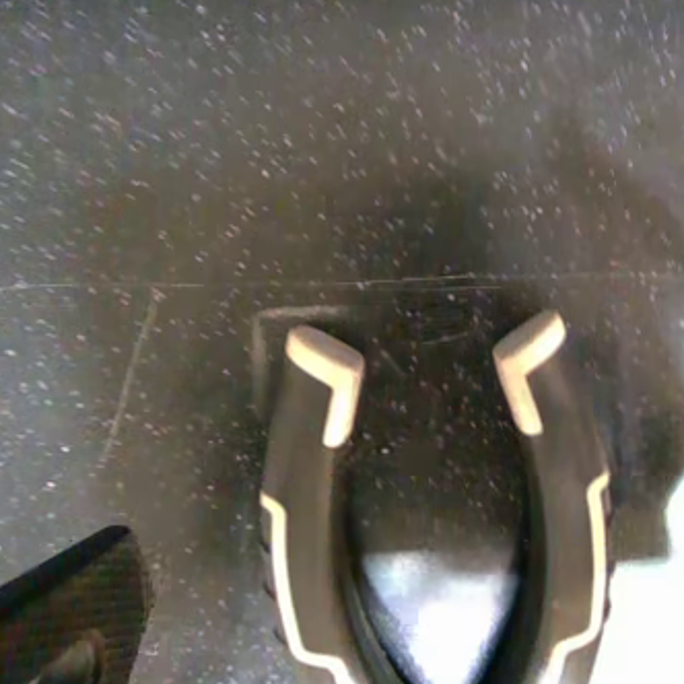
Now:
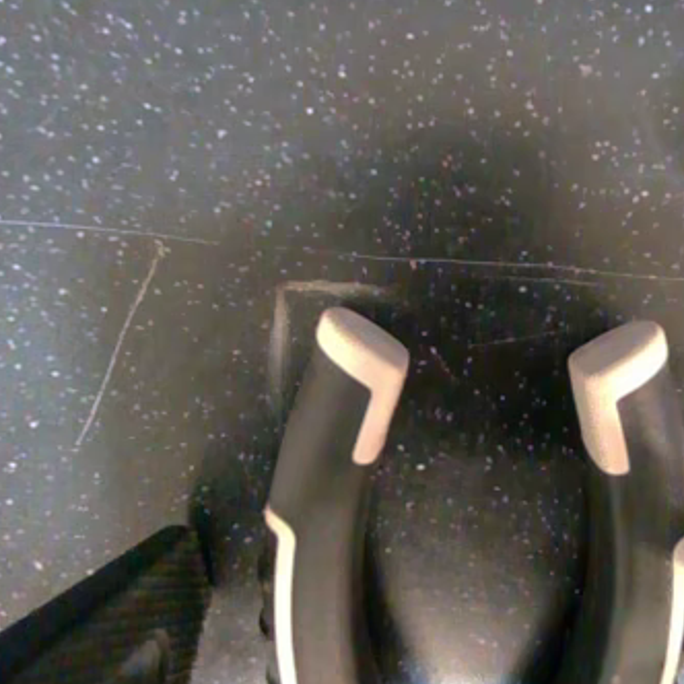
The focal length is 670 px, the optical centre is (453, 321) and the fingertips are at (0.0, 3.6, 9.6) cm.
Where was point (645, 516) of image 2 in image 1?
[561, 468]
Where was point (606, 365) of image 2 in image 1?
[515, 348]
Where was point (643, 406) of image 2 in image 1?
[548, 378]
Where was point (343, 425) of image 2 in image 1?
[313, 420]
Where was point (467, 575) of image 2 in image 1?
[434, 537]
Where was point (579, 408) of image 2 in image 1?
[503, 387]
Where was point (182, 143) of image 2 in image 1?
[165, 209]
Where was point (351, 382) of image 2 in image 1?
[316, 384]
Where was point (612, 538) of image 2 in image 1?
[540, 490]
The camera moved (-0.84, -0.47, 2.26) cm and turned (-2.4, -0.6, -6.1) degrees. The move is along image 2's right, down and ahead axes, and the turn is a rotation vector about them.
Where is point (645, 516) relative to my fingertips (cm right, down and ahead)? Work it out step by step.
Match in image 1: (561, 468)
Lens distortion: small
With the camera's turn undone = (561, 468) rotated by (2.4, 0.6, 6.1) degrees = (553, 450)
Parallax in x = 553 - 645 = -92 px
Pixels from centre = 553 - 453 = 100 px
Depth = (focal length · move right - pixels from centre · move ahead) / parallax = (670 · (-0.84) - 100 · 2.26) / (-92) = (-562.8 - 226) / (-92) = -788.8 / (-92) = 8.6 cm
Right of the camera = (x - centre x) · depth / focal length = (645 - 453) · 8.6 / 670 = 2.5 cm
Down from the camera = (y - centre y) · depth / focal length = (516 - 321) · 8.6 / 670 = 2.5 cm
From the fingertips = (right, down, depth) - fingertips = (2.5, 2.5, 8.6) - (0.0, 3.6, 9.6) = (2.5, -1.1, -1.0) cm
Would the fingertips close on that exact spot? maybe
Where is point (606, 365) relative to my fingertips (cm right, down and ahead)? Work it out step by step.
Match in image 1: (515, 348)
Lens distortion: small
With the camera's turn undone = (515, 348) rotated by (2.4, 0.6, 6.1) degrees = (520, 327)
Parallax in x = 520 - 606 = -86 px
Pixels from centre = 520 - 453 = 67 px
Depth = (focal length · move right - pixels from centre · move ahead) / parallax = (670 · (-0.84) - 67 · 2.26) / (-86) = (-562.8 - 151.42) / (-86) = -714.22 / (-86) = 8.3 cm
Right of the camera = (x - centre x) · depth / focal length = (606 - 453) · 8.3 / 670 = 1.9 cm
Down from the camera = (y - centre y) · depth / focal length = (365 - 321) · 8.3 / 670 = 0.5 cm
From the fingertips = (right, down, depth) - fingertips = (1.9, 0.5, 8.3) - (0.0, 3.6, 9.6) = (1.9, -3.1, -1.3) cm
Would the fingertips close on that exact spot? no
